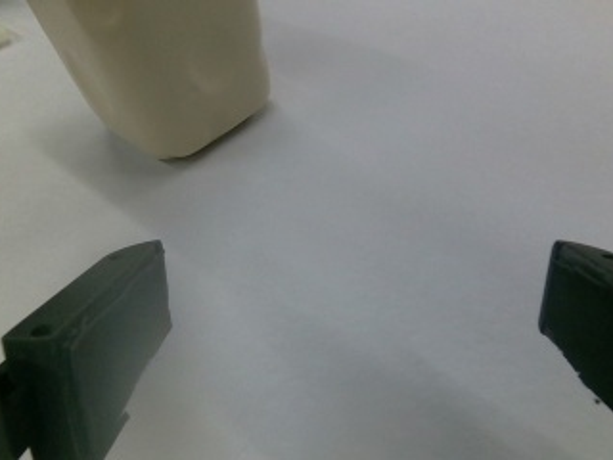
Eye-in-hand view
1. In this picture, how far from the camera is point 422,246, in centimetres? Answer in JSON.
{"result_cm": 16.6}
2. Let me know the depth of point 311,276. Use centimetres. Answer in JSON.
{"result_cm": 16.2}
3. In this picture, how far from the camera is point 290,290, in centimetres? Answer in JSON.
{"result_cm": 16.0}
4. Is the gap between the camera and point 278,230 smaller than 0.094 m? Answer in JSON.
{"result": false}
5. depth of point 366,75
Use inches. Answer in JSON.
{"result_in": 9.8}
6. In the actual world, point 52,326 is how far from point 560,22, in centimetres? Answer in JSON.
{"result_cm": 32.9}
